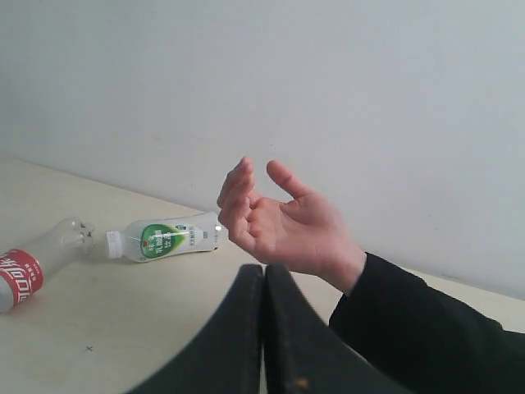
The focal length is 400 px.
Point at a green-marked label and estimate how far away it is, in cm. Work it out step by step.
Location: (165, 238)
Edge pixels: (141, 241), (182, 241)
Apparent span = 182 - 141 = 41 px
True span ~ 6.2 cm
Distance = focal length * true span / apparent span = 400 * 6.2 / 41 = 60.5 cm
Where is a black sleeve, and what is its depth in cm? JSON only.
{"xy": [426, 327], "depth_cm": 28.6}
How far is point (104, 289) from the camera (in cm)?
56.1
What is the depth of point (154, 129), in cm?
78.6
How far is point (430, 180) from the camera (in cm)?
65.7
